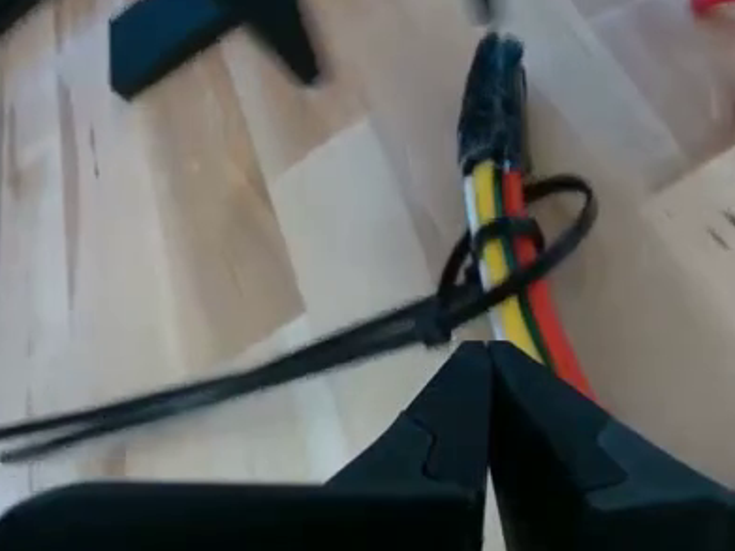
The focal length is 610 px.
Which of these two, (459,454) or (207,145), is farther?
(207,145)

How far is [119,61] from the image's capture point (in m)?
0.268

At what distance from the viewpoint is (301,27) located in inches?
5.00

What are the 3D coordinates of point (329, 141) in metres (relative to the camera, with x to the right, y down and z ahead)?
(-0.012, -0.043, 0.196)

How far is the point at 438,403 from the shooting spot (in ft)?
0.253

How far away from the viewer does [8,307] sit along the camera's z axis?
0.812ft

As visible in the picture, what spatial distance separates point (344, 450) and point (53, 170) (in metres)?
0.198

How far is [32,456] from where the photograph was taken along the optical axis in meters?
0.207

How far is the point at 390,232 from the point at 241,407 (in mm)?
63

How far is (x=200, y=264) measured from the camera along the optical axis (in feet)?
0.668

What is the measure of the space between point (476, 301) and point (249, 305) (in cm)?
8.3

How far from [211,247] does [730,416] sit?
157 mm

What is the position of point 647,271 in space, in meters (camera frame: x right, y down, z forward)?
(0.062, -0.001, 0.130)

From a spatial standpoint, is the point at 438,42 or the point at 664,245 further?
the point at 438,42

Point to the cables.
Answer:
(499, 267)

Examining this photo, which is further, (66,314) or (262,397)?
(66,314)

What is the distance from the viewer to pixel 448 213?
16.3cm

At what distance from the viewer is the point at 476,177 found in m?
0.137

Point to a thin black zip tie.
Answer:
[562,222]
